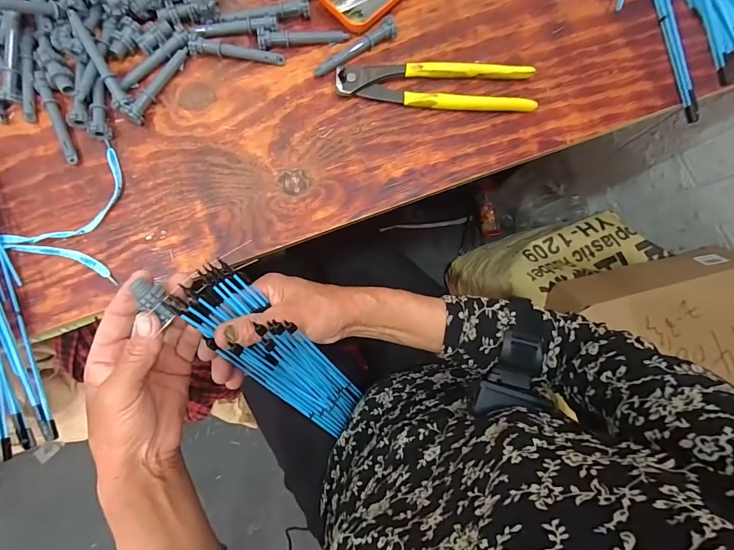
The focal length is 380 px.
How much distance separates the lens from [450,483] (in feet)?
0.896

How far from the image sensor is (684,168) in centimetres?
82.3

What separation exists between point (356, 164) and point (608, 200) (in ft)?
3.065

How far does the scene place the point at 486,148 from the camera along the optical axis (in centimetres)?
39.6

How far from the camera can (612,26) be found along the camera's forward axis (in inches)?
16.87

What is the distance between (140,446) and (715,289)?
835 mm

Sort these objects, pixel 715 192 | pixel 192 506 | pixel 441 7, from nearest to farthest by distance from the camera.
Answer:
1. pixel 192 506
2. pixel 441 7
3. pixel 715 192

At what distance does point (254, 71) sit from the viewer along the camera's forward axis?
39.5cm

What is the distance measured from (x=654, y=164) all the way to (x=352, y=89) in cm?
83.0

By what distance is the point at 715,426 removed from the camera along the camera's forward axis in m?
0.222

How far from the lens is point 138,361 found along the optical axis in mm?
271

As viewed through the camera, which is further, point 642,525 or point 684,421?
point 684,421

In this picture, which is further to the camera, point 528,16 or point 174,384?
point 528,16

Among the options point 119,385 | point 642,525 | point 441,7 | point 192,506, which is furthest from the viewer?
point 441,7

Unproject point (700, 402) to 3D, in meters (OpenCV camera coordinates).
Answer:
(0.196, 0.075, 0.237)

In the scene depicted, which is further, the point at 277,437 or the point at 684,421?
the point at 277,437

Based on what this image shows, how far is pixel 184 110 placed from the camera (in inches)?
15.01

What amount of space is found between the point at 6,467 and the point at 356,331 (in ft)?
4.423

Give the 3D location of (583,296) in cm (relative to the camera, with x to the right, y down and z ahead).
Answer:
(37.7, 3.7, 68.8)

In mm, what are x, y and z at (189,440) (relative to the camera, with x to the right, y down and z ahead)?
(-508, 470, 1076)

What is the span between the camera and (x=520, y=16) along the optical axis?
0.420 m

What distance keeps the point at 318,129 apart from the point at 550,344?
299 mm

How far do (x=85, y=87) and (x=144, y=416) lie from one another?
32.9 cm
